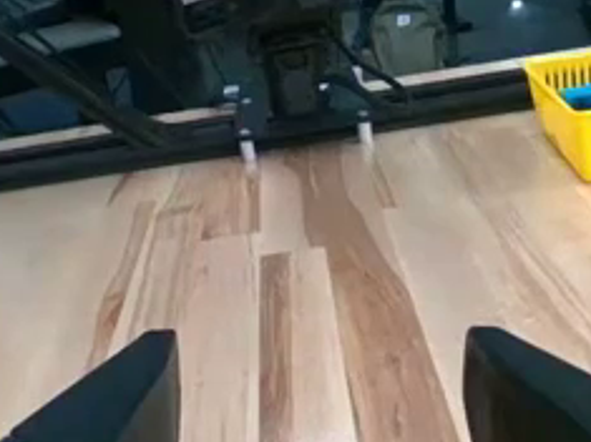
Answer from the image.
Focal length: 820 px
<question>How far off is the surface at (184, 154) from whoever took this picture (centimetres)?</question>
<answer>78.0 centimetres</answer>
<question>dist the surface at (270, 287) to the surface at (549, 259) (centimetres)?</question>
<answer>17.1 centimetres</answer>
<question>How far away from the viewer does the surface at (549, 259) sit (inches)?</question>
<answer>19.6 inches</answer>
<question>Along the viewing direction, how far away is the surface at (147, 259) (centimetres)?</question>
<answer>58.8 centimetres</answer>
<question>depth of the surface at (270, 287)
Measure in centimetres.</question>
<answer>51.7 centimetres</answer>
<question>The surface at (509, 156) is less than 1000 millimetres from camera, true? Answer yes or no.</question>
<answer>yes</answer>
